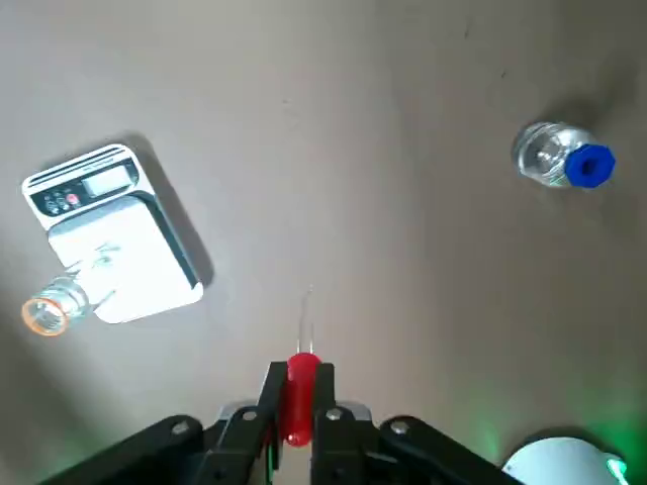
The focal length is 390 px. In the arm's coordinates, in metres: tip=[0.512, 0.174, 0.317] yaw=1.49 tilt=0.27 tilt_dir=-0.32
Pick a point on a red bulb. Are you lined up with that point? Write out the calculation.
Red bulb: at (301, 364)
Where the gripper would land: (335, 192)
Error right in the image: about 0.000 m
Error up in the image: about 0.013 m (measured parallel to the ground, though from here the point appears below the landing spot)
Image right, in the arm's axes = (cos(yaw), sin(yaw)) = (cos(1.49), sin(1.49)) = (0.081, 0.997)
Image up, in the arm's axes = (-sin(yaw), cos(yaw)) = (-0.997, 0.081)
Move = error right * image right + error up * image up = 0.000 * (0.081, 0.997) + 0.013 * (-0.997, 0.081) = (-0.013, 0.001) m
New position = tip + move = (0.512, 0.174) + (-0.013, 0.001) = (0.499, 0.175) m
Length of the move = sqrt((-0.013)^2 + 0.001^2) = 0.013 m
Lined up (within 0.02 m)? 0.013 < 0.02, so yes
